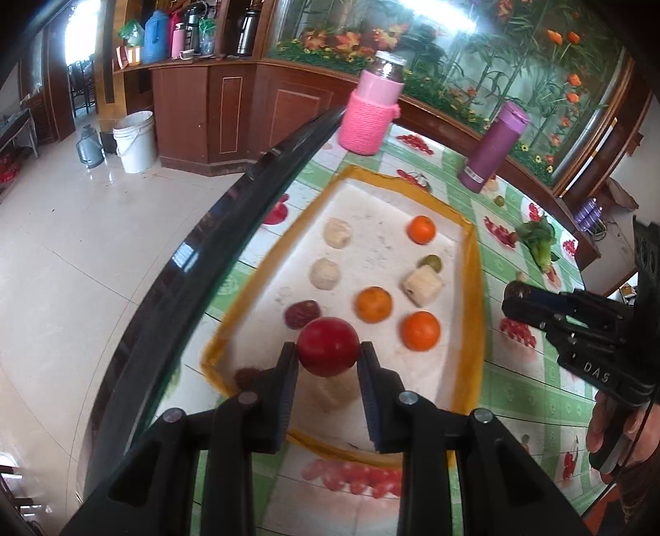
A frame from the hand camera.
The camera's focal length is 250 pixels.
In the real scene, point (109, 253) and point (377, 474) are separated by 139.9 cm, point to point.
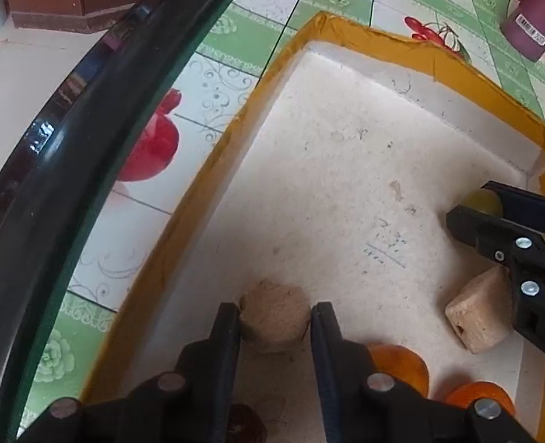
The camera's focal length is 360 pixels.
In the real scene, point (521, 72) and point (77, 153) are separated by 40.2 cm, point to point.
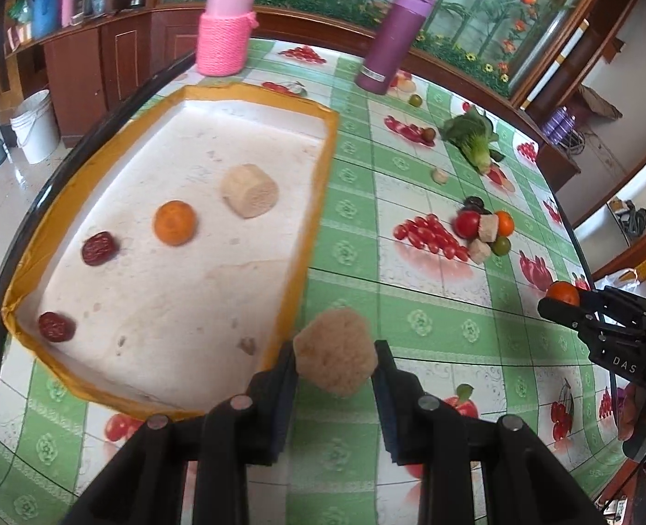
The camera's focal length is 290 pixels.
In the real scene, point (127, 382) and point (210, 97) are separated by 28.7 cm, point to point.
